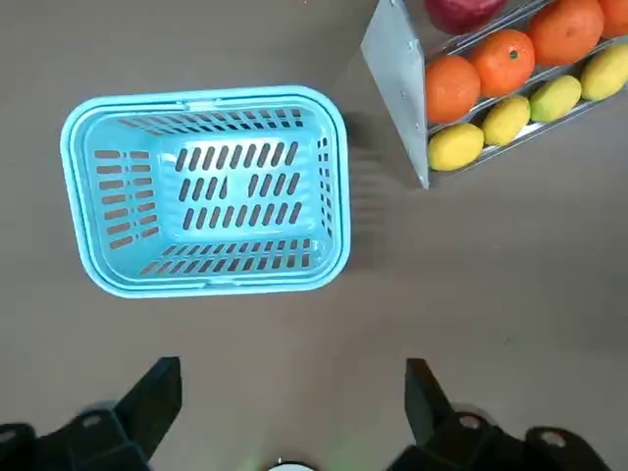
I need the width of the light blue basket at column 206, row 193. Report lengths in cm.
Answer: 31.9 centimetres.
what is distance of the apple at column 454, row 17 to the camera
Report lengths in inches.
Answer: 13.3 inches.
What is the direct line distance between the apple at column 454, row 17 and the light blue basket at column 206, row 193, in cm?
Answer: 42.4 centimetres.
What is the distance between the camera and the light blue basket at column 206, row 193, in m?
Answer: 0.610 metres.
